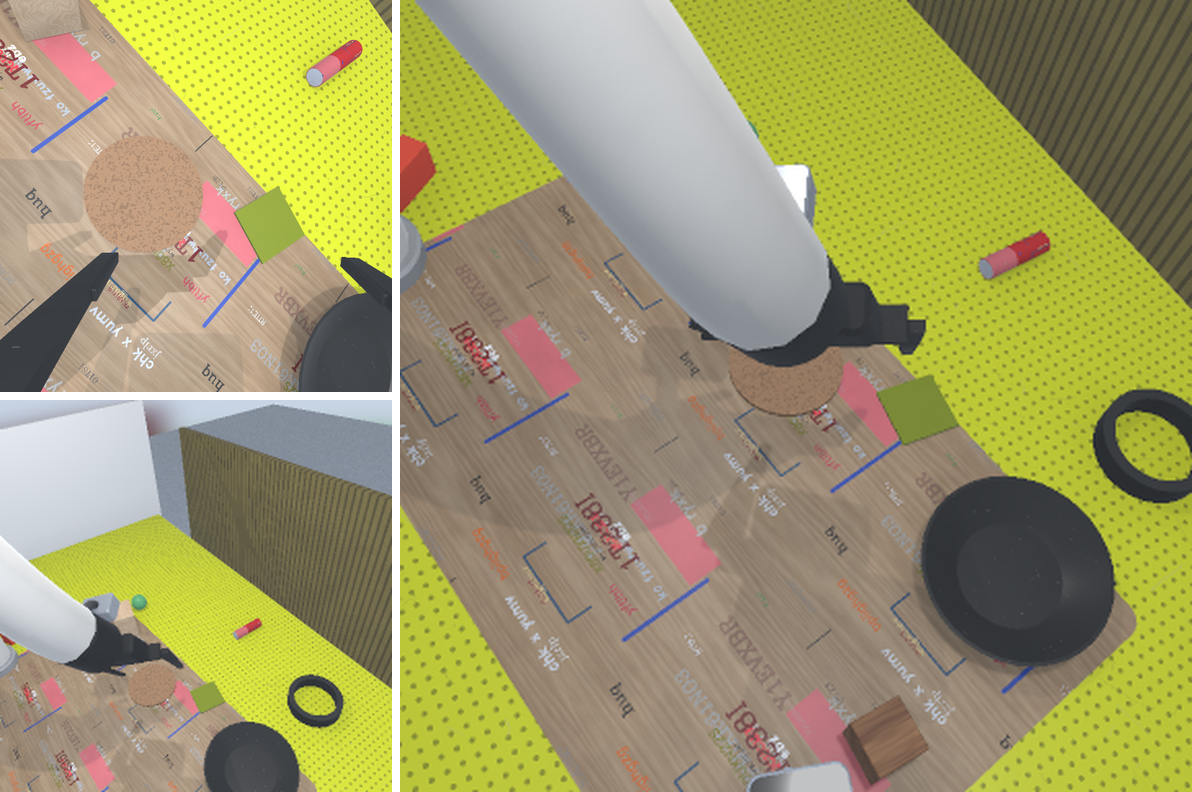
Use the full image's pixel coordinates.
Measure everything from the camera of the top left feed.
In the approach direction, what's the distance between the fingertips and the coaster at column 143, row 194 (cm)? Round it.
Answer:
approximately 11cm
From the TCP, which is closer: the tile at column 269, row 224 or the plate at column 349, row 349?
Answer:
the tile
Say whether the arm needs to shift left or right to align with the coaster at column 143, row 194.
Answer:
left
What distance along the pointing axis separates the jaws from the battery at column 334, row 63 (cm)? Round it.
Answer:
approximately 20cm
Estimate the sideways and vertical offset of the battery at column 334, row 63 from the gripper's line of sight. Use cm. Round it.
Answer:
right 13cm, up 12cm
